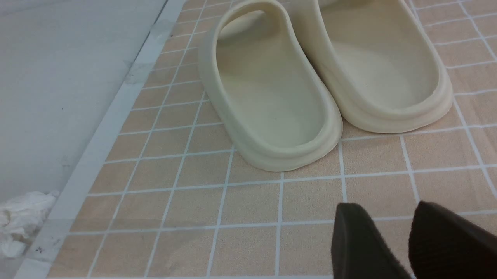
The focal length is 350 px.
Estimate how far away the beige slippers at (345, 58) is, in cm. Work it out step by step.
Physical span ≈ 19.1 cm
Edges: (212, 103), (424, 33)
Apparent span = √((424 − 212)² + (103 − 33)²) = 223 px
Distance from the camera = focal length × physical span / apparent span = 350 × 19.1 / 223 = 30.0 cm
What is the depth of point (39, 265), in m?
0.279
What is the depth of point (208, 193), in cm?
28.2
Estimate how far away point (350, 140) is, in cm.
27.9
